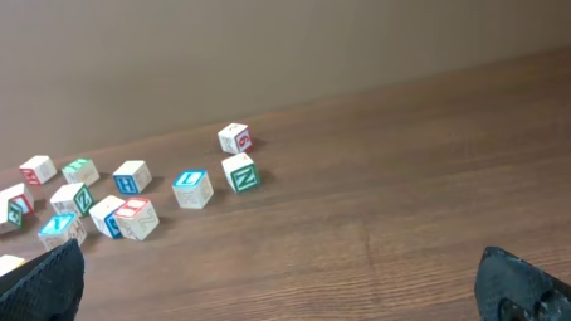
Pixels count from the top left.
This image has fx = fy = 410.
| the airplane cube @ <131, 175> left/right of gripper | left |
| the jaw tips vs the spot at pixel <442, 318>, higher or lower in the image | higher |
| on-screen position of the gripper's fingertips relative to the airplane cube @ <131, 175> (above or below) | below |
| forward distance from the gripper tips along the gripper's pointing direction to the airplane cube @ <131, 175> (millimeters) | 341 |
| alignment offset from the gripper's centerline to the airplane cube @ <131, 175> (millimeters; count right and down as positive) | (-181, 196) |
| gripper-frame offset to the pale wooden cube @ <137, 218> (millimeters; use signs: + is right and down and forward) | (-146, 194, 258) |
